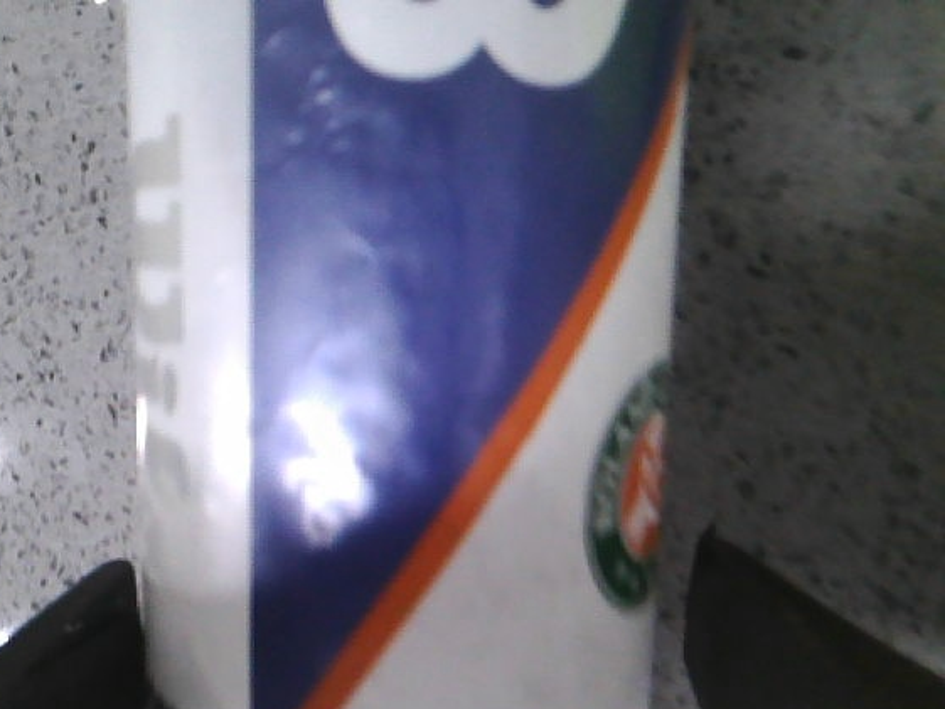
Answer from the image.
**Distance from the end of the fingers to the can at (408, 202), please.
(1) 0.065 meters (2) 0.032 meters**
1

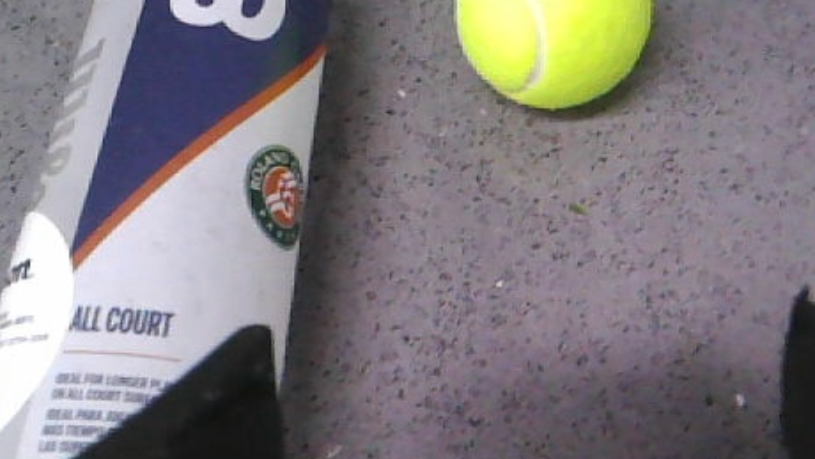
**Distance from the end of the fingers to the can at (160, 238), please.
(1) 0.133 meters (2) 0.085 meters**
1

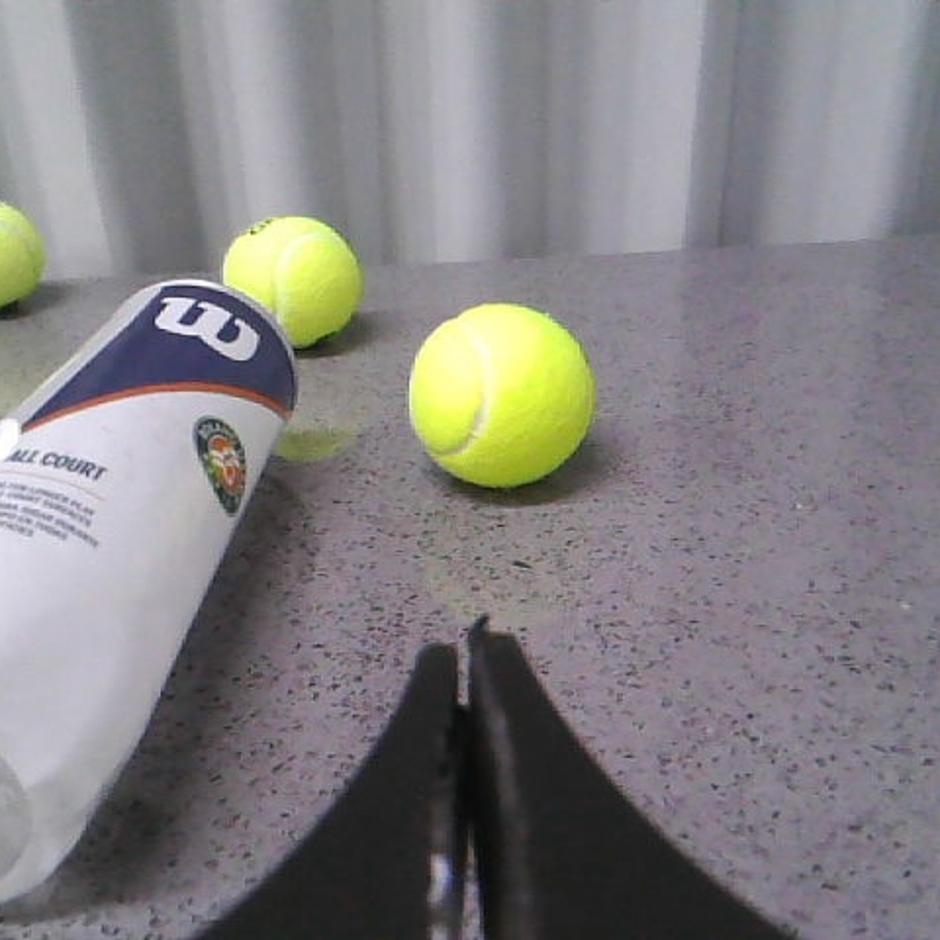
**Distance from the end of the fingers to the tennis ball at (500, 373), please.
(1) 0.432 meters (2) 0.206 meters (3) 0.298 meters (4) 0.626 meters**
2

